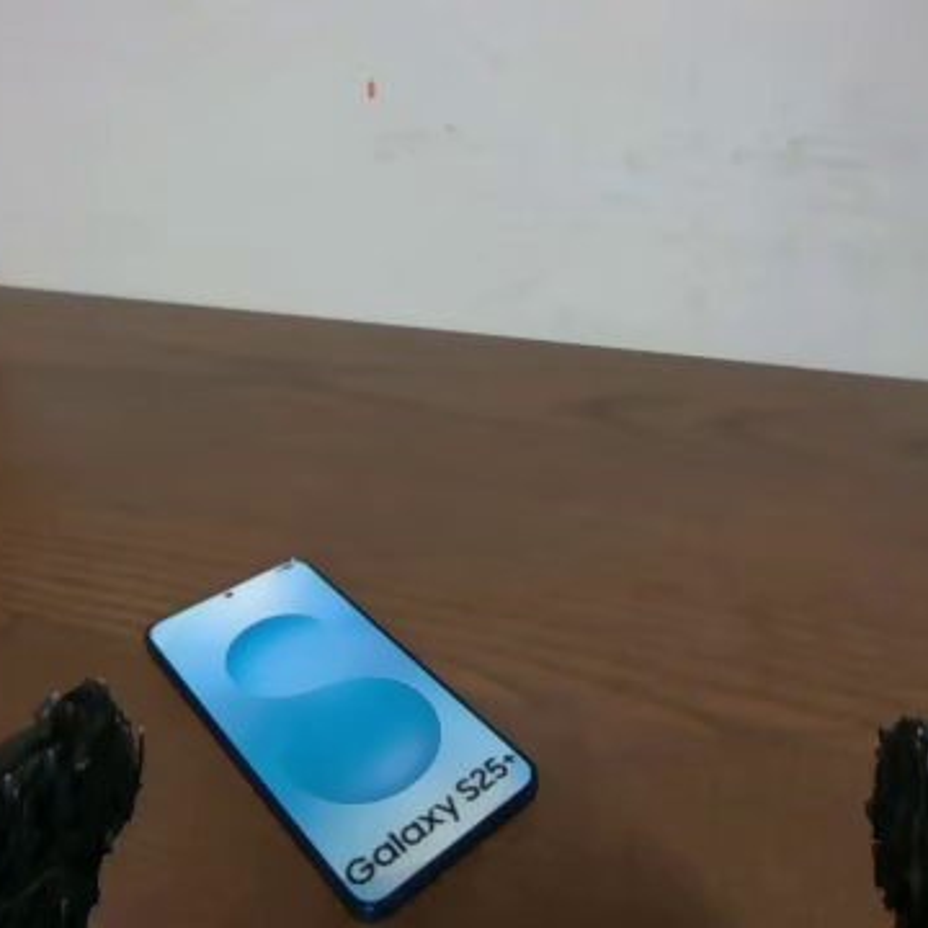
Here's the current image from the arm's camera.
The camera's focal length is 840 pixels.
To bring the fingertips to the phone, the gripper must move 3.9 centimeters to the left, 14.2 centimeters down and 13.4 centimeters forward.
